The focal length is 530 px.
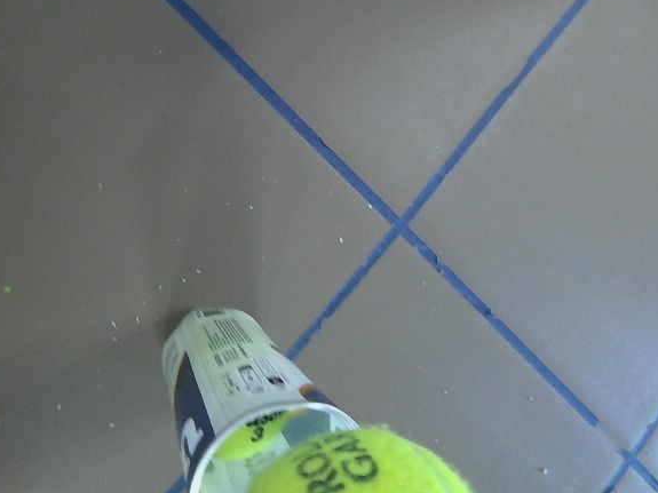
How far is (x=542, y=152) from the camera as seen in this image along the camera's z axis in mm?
494

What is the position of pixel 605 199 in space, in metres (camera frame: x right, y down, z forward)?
(0.271, -0.046, 0.526)

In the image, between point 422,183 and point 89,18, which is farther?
point 422,183

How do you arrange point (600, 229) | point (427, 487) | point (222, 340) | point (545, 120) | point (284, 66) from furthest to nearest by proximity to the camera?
point (600, 229), point (545, 120), point (284, 66), point (222, 340), point (427, 487)

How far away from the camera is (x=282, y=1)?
399 mm

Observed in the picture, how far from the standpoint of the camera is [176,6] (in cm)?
37.5

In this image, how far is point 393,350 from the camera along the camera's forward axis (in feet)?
1.526

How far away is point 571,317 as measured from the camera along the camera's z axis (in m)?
0.528

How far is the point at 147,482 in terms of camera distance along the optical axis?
405 mm

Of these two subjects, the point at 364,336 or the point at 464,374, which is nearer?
the point at 364,336

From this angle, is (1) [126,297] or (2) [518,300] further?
(2) [518,300]

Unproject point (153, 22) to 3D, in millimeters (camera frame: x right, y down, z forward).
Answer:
(-124, -159, 371)

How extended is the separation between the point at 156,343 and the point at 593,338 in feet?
1.383

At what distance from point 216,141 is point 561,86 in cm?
32.2

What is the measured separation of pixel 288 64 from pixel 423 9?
0.127m

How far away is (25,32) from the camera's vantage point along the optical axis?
0.345 meters

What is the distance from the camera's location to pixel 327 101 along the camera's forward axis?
1.375 ft

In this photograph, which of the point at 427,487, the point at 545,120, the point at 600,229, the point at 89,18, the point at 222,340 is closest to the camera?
the point at 427,487

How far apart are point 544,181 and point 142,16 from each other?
14.57 inches

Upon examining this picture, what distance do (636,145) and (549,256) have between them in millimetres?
147

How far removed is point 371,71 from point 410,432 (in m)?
0.316

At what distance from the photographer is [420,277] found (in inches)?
18.33

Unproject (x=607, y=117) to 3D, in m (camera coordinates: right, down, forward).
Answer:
(0.267, -0.125, 0.515)
